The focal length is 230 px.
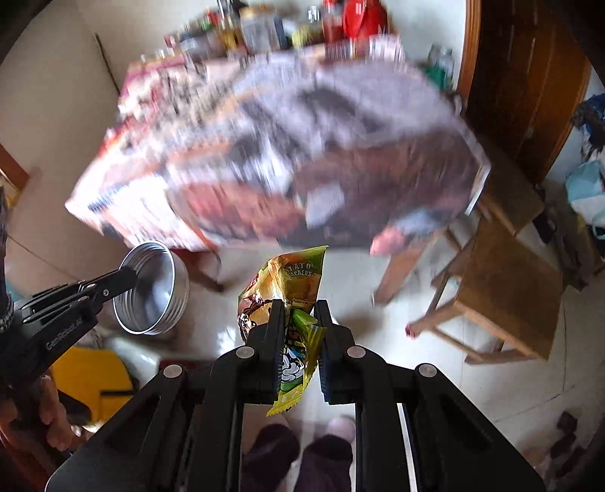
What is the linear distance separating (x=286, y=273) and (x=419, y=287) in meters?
0.86

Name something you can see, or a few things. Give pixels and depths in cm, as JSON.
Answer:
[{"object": "crumpled yellow-green snack packet", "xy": [291, 322], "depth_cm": 11.1}]

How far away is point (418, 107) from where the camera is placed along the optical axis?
0.751 ft

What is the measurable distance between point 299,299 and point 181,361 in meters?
0.69

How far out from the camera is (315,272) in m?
0.13

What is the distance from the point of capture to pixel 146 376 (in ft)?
1.49

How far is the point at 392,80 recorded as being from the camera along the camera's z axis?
10.89 inches

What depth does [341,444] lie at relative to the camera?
546 mm

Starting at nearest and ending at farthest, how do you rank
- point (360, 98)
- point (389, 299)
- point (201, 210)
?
point (360, 98) → point (201, 210) → point (389, 299)

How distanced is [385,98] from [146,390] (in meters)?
0.36

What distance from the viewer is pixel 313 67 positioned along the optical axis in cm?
34.2

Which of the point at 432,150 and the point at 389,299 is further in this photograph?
the point at 389,299

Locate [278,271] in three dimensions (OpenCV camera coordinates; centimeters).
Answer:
(-1.0, 1.1, 12.6)

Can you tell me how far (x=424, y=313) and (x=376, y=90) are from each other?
792 millimetres

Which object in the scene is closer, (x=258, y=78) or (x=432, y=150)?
(x=432, y=150)

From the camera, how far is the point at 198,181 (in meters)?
0.25

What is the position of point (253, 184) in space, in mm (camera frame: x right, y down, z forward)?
(-47, -73, 248)

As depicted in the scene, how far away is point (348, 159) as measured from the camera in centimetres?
20.8
